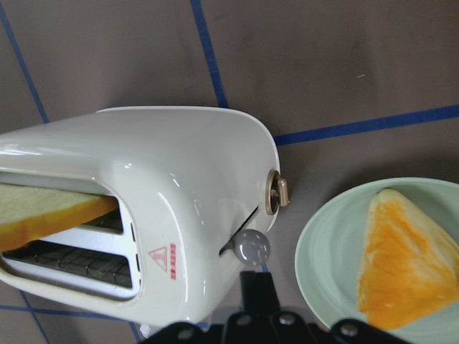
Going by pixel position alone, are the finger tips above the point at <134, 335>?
Yes.

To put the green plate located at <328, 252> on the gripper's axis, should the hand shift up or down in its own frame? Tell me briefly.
The gripper should go down.

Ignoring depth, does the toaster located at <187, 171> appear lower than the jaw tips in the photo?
No.

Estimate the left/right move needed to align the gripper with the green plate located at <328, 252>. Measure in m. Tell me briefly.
That's 0.086 m to the right.

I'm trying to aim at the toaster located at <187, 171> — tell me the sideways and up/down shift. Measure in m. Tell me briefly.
I'd say 0.036 m to the left and 0.055 m up.

